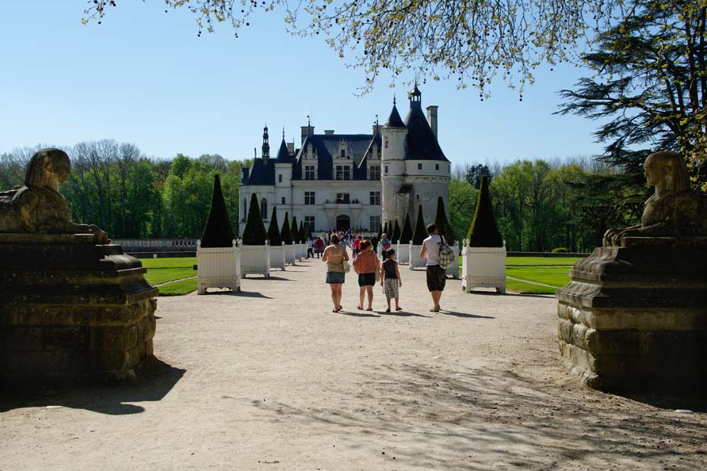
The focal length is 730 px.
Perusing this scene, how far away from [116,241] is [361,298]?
4711cm

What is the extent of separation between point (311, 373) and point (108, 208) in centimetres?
7124

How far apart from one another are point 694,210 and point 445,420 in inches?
125

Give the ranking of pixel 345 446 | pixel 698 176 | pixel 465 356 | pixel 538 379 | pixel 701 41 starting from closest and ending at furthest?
pixel 345 446 < pixel 538 379 < pixel 465 356 < pixel 698 176 < pixel 701 41

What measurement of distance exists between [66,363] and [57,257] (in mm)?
951

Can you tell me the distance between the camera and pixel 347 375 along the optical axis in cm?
701

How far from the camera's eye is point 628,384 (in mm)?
6260

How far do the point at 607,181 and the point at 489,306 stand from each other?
1543 cm

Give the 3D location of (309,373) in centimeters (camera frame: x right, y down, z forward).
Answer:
(-43, 135, 715)

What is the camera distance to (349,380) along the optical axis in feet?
22.3

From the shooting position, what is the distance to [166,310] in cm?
1296

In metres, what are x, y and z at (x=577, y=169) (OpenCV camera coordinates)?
(22.36, -6.61, 72.85)

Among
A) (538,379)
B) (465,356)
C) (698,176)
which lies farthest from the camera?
(698,176)

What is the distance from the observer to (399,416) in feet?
17.6

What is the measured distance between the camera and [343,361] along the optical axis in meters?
7.76

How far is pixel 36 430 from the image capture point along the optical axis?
16.3 ft

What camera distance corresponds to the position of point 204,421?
17.1 feet

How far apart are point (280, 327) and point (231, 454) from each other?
6287 millimetres

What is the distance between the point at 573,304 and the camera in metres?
6.88

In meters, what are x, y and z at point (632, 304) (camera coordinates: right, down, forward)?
(2.39, 0.59, 6.23)

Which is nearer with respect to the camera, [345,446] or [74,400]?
[345,446]

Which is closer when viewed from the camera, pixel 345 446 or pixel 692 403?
pixel 345 446

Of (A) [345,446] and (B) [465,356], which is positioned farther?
(B) [465,356]
